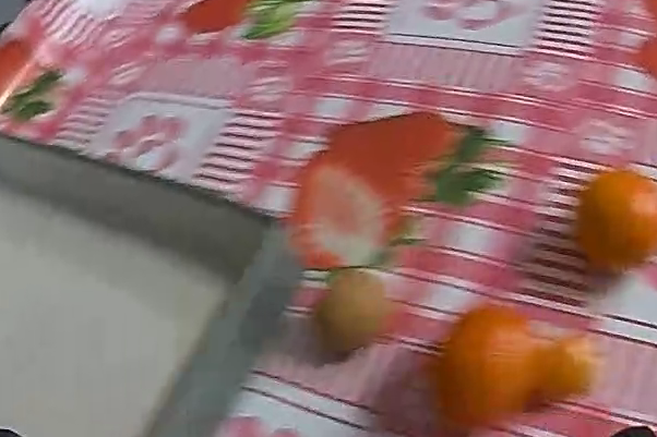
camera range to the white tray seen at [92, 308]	268 millimeters.
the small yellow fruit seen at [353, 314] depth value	214 millimeters.
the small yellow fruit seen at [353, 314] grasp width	24 millimeters.
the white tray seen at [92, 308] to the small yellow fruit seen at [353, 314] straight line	118 millimeters.
